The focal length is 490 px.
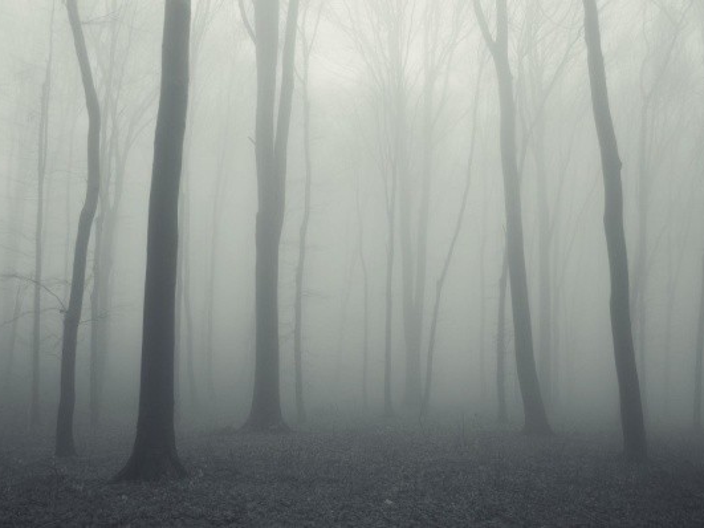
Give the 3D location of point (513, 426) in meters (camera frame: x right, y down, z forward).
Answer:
(4.34, 4.37, 13.27)

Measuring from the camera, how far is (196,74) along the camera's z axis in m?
21.7

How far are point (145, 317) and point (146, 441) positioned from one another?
167cm

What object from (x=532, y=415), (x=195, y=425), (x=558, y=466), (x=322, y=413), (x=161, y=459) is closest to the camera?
(x=161, y=459)

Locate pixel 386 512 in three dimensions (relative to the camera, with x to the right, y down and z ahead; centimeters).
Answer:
(39, 284, 559)

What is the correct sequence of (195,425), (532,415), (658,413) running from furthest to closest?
(658,413), (195,425), (532,415)

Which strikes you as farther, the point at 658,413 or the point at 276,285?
the point at 658,413

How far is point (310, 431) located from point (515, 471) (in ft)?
17.2

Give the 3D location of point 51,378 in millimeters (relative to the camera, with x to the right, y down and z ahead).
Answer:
(-12653, 4821, 20104)

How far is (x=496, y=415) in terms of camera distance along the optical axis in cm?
1666

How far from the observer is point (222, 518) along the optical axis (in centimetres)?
504

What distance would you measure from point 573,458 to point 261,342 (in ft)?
23.0

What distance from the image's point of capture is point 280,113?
12.6 m

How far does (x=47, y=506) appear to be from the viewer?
5377 millimetres

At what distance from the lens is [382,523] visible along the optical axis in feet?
17.3

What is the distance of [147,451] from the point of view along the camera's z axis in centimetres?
651

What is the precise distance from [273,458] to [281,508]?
2.45 m

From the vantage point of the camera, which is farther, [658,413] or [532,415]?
[658,413]

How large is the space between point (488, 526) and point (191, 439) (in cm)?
690

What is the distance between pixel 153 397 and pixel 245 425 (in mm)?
5013

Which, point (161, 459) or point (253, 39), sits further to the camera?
point (253, 39)

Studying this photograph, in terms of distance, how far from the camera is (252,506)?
5494 millimetres

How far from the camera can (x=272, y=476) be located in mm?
6756
